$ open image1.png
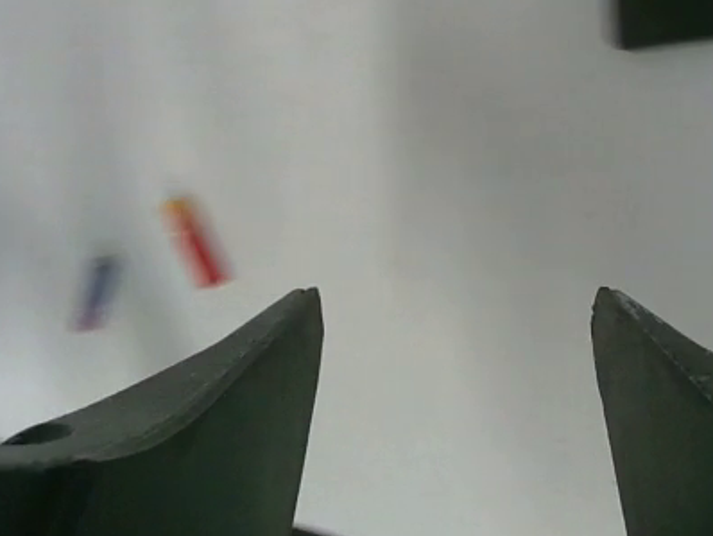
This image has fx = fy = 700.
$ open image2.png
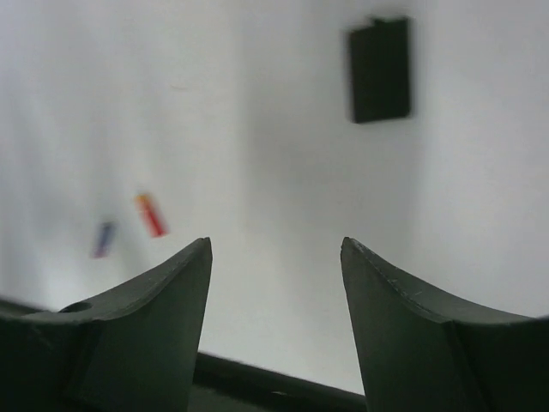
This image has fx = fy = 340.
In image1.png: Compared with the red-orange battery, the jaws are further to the right in the image.
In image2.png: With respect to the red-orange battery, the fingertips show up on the right side of the frame.
